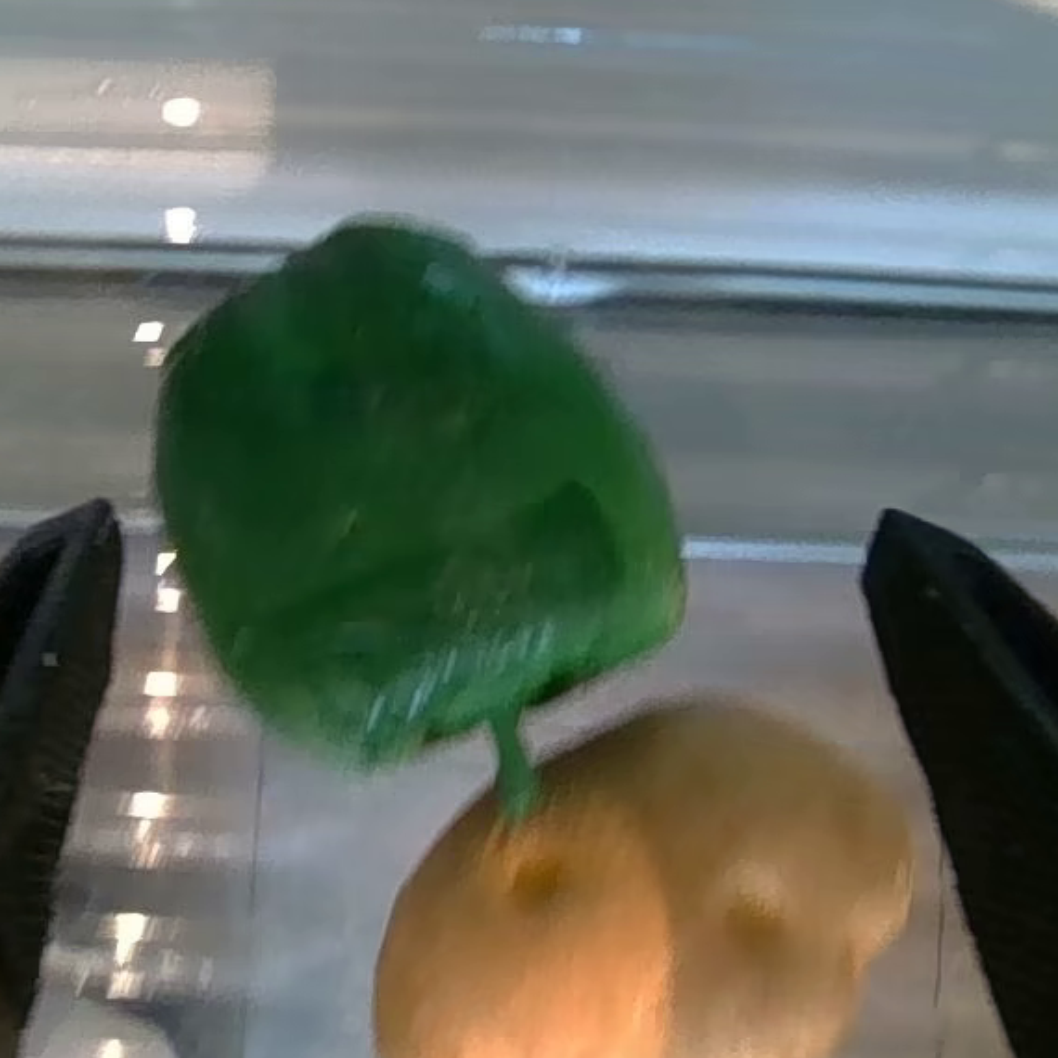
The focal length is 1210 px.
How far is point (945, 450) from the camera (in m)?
0.305
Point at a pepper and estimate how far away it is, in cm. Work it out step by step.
Location: (407, 472)
Edge pixels: (247, 697), (561, 331)
Apparent size = sqrt((561 - 247)**2 + (697 - 331)**2) = 482 px
Actual size ~ 6.9 cm
Depth = focal length * actual size / apparent size = 1210 * 6.9 / 482 = 17.3 cm
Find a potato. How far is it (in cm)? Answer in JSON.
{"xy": [630, 945], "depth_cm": 16.8}
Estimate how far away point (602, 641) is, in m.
0.165
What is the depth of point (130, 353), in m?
0.309
